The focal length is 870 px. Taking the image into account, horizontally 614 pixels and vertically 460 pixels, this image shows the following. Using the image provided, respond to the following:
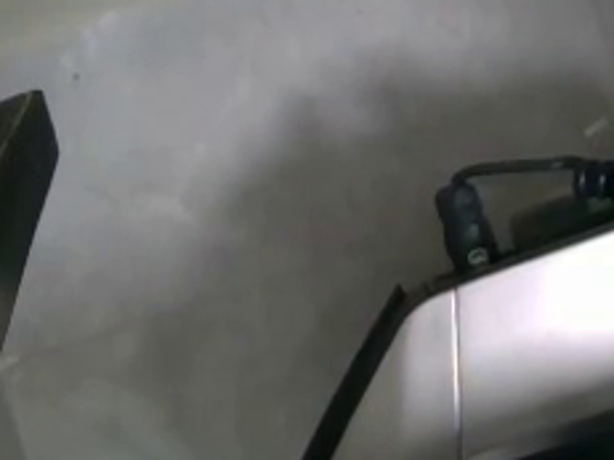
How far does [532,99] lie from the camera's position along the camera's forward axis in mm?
675

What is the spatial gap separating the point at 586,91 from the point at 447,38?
11.6 centimetres

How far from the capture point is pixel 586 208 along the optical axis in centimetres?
47.5

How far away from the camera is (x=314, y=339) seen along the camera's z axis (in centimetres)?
71.1

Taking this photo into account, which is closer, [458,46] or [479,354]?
[479,354]

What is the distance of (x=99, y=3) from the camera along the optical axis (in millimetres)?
568

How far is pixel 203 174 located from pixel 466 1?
0.822 feet

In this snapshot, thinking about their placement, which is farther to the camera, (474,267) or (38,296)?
(38,296)

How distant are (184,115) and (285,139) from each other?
0.084 metres

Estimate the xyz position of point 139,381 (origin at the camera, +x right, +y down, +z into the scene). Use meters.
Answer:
(-0.137, 0.123, 0.725)

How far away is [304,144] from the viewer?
0.692m

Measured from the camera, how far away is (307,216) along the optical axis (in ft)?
2.294

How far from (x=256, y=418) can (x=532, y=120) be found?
0.328 meters

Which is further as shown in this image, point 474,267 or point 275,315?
point 275,315

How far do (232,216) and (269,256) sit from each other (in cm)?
4.4

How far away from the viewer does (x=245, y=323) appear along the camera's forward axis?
71.3 centimetres

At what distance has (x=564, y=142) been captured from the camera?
2.221ft

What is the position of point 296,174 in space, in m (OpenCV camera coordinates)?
(-0.008, -0.046, 0.696)

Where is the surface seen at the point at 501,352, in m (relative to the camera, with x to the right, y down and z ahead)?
(0.102, 0.064, 0.463)

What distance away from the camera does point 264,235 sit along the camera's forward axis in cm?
70.3

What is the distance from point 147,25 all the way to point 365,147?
201mm
